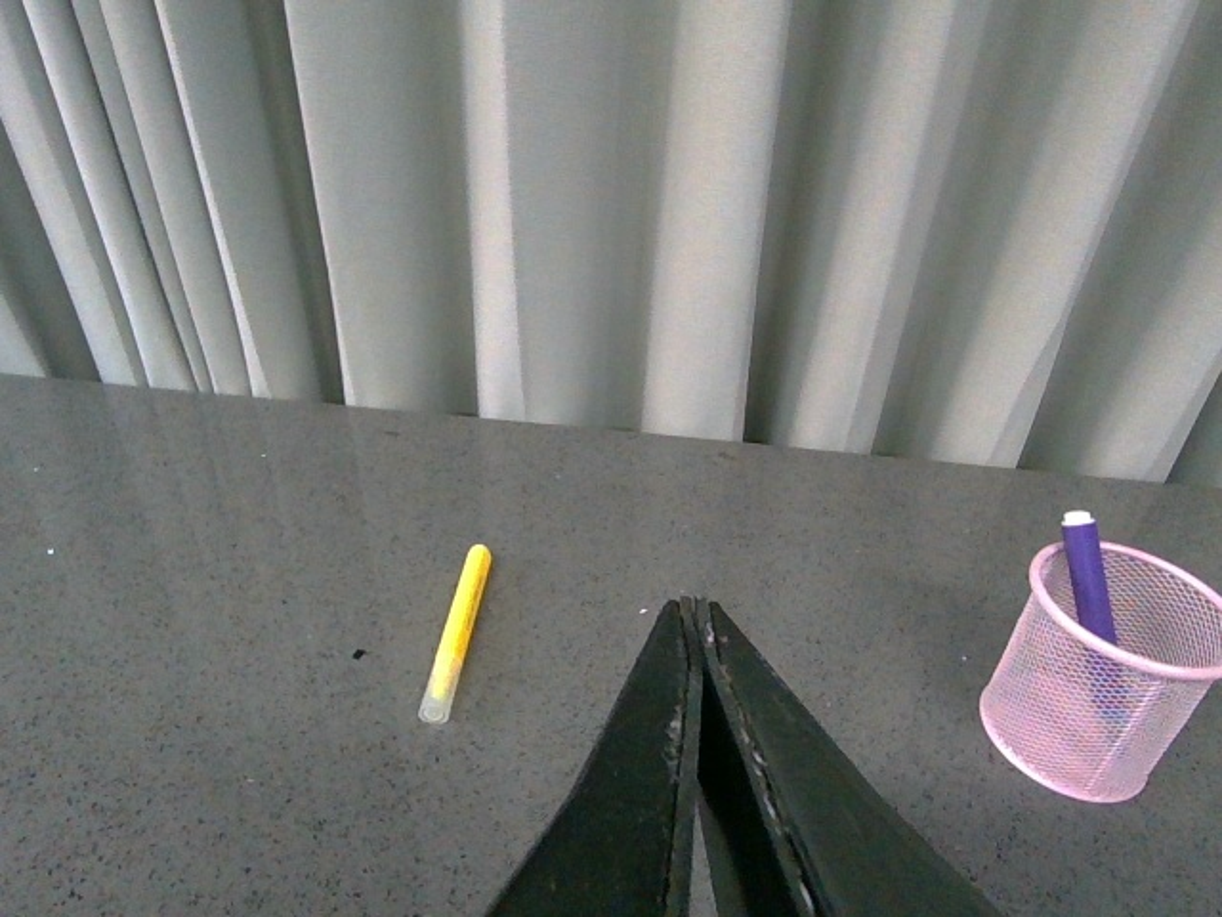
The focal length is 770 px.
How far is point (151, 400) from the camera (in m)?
0.673
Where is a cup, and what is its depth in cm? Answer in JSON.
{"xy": [1102, 673], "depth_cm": 33.2}
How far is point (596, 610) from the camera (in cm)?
46.8
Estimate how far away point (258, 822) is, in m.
0.337
